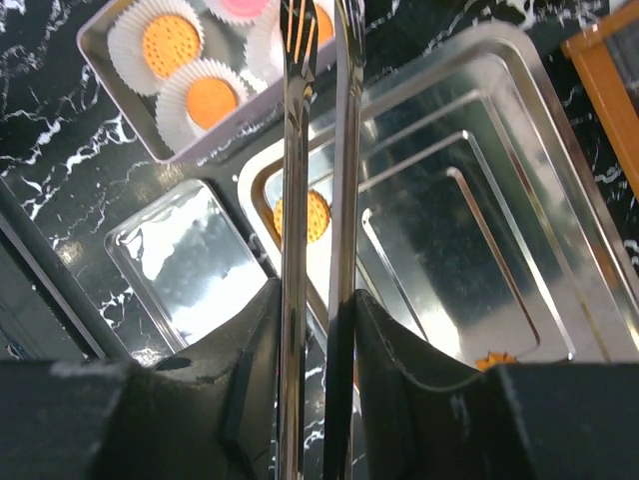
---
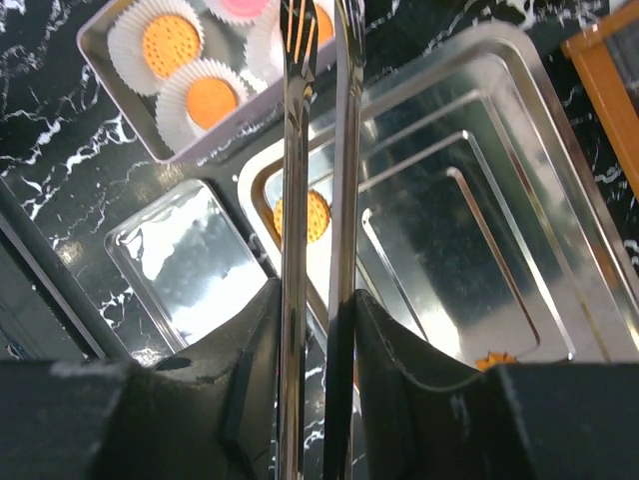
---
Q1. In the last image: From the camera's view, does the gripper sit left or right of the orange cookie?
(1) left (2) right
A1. 2

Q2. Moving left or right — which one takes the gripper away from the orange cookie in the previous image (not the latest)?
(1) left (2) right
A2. 2

